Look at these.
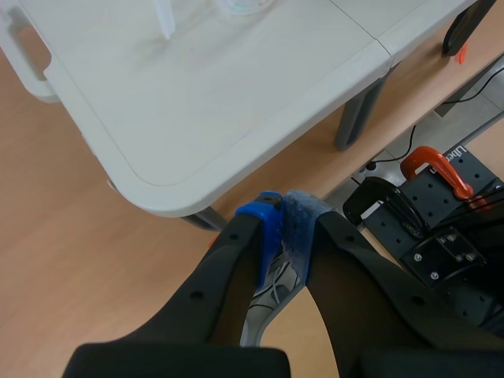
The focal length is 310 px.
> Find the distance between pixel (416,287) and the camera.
It's roughly 0.071 m from the lens.
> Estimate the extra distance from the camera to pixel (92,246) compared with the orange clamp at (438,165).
I'd say 0.069 m.
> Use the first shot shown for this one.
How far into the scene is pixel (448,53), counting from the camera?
Depth: 0.507 m.
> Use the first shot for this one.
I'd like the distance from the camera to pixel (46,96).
The camera is 0.330 m from pixel (46,96).
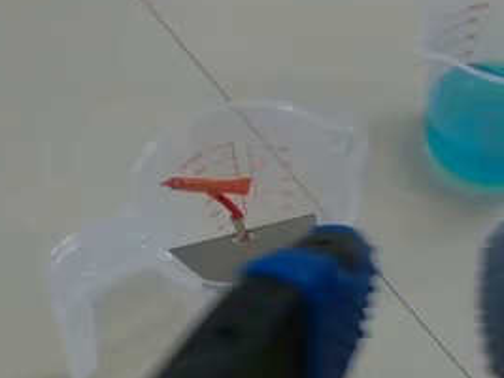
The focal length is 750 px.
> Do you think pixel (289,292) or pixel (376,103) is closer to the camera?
Pretty sure it's pixel (289,292).
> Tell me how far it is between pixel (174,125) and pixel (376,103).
Somewhere around 0.120 m.
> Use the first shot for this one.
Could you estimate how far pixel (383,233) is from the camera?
I'd estimate 0.434 m.
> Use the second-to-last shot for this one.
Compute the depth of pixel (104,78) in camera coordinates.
Approximately 0.302 m.
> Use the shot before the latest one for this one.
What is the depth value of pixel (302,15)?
0.300 m, roughly.
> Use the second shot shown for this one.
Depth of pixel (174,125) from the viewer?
0.445 m.
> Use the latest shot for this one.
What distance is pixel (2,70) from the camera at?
Around 0.487 m.
